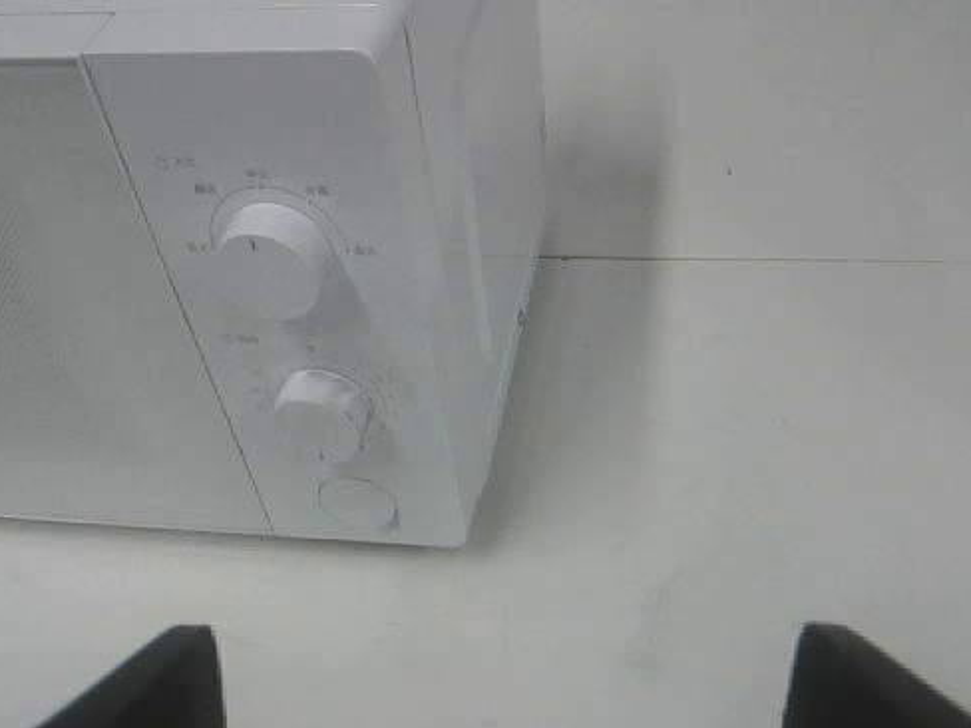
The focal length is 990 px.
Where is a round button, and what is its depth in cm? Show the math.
Position in the image: (353, 502)
Endpoints: (321, 503), (394, 503)
Span in the image = 394 - 321 = 73 px
True span ≈ 3.4 cm
Distance = focal length · true span / span in the image = 990 · 3.4 / 73 = 46.1 cm
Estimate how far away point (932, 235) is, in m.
0.607
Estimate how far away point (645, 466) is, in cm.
49.9
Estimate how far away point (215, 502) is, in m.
0.456
